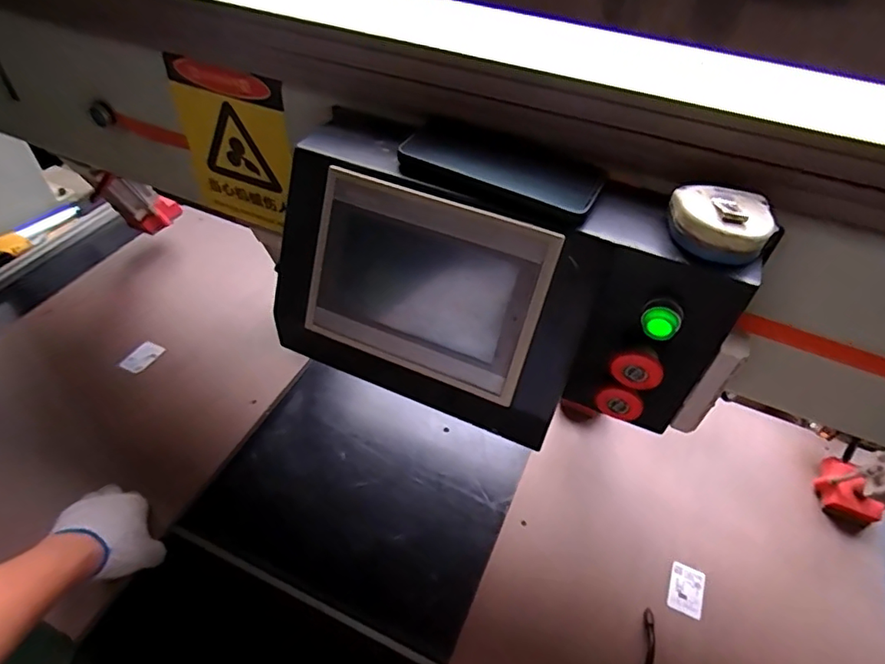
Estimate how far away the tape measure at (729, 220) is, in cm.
38.4
